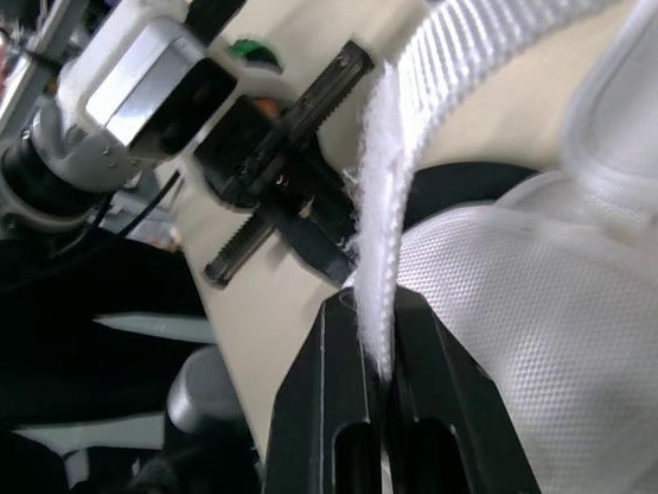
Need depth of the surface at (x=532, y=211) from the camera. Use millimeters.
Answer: 144 millimeters
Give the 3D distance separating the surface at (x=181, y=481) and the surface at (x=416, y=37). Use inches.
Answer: 14.8 inches
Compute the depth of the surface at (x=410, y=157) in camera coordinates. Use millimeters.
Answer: 67 millimeters
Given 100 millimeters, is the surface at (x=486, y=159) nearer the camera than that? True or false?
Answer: false
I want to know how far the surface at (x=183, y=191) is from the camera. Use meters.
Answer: 0.347 meters
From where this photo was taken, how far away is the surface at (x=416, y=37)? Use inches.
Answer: 2.9 inches
